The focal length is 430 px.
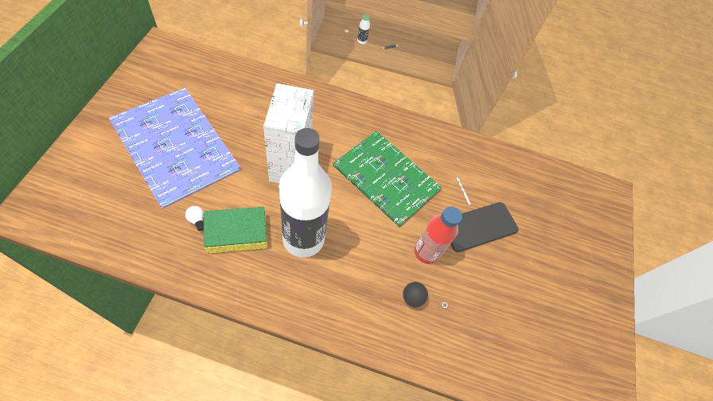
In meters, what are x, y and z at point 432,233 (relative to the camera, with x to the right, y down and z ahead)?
(0.124, 0.054, 0.707)

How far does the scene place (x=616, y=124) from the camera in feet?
7.004

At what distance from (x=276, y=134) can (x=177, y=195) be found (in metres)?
0.234

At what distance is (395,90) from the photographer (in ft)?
6.781

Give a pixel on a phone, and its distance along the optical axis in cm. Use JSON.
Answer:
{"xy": [484, 227], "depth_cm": 83.8}

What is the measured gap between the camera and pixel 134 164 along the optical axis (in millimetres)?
822

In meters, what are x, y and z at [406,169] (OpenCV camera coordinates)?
(0.101, -0.064, 0.880)

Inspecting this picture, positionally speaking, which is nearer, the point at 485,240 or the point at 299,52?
the point at 485,240

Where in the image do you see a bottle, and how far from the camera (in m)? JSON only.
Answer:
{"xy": [438, 235], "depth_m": 0.702}

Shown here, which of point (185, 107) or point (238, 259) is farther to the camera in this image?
point (185, 107)

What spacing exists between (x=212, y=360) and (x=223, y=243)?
840 mm

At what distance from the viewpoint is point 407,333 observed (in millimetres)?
730

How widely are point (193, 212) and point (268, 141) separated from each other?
0.606 ft

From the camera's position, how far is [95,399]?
131.1 centimetres

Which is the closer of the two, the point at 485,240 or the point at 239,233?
the point at 239,233

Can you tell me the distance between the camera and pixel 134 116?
859mm

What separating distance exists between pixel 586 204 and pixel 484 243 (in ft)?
0.851

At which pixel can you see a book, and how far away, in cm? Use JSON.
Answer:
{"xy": [387, 177], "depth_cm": 86.4}

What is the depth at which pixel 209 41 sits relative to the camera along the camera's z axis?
6.802ft

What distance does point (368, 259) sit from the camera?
30.93 inches
